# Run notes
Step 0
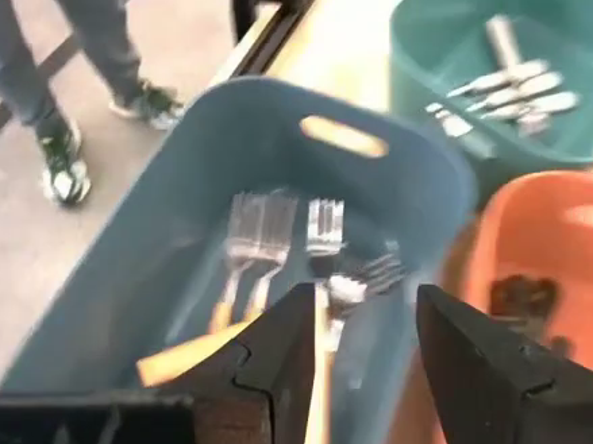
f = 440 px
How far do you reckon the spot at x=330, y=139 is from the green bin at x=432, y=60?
18.6 cm
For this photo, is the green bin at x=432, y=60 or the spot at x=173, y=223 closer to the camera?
the spot at x=173, y=223
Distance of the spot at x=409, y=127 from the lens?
26.9 cm
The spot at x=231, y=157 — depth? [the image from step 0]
33.1 cm
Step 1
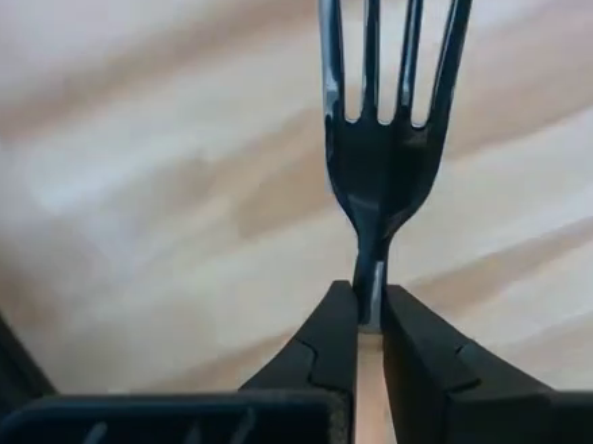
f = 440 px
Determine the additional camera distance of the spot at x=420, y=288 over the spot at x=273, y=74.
2.7 cm
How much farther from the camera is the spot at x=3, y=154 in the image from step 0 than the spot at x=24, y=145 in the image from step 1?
123.4 cm
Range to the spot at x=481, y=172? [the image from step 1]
16.8 cm
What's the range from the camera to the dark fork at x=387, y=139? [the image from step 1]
9.0 cm
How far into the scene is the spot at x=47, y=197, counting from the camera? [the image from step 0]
133.3 cm
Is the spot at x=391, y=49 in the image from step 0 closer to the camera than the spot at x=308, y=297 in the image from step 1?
no
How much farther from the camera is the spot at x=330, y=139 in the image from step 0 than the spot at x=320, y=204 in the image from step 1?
13.5 cm
